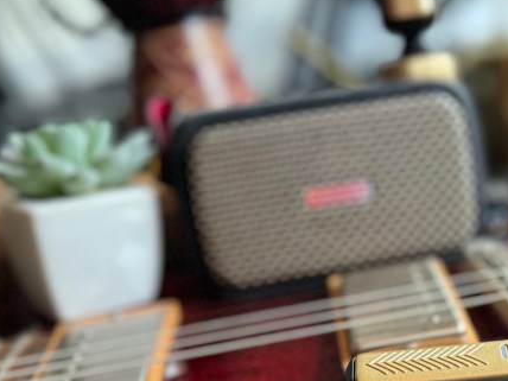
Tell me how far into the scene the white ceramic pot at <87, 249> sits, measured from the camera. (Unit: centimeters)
40.4
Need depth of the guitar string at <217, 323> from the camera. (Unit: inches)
16.0
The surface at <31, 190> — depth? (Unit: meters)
0.402
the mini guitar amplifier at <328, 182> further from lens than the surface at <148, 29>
No
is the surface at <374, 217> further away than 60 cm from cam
No
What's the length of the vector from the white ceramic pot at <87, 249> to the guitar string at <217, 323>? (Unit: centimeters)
5.8
